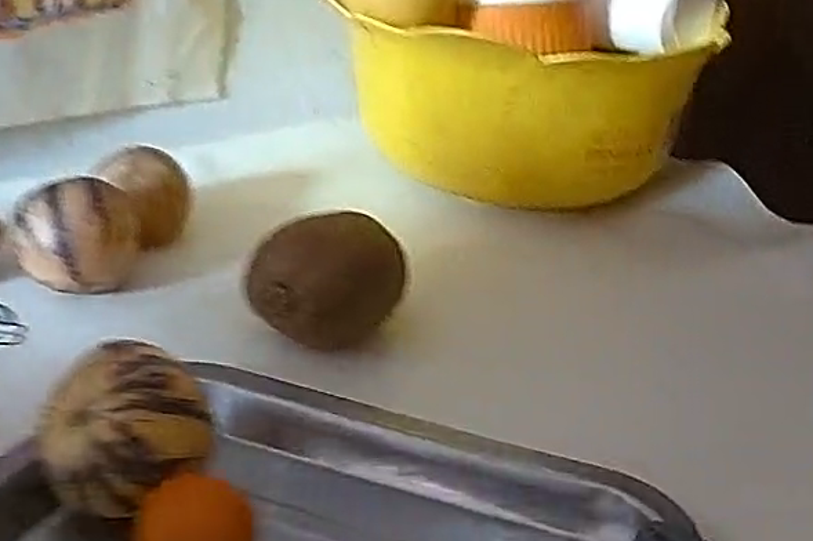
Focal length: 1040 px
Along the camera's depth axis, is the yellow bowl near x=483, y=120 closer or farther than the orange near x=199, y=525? Farther
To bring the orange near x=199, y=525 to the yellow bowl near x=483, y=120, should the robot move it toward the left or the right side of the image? Right
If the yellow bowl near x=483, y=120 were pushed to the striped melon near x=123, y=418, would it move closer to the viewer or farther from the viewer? Closer
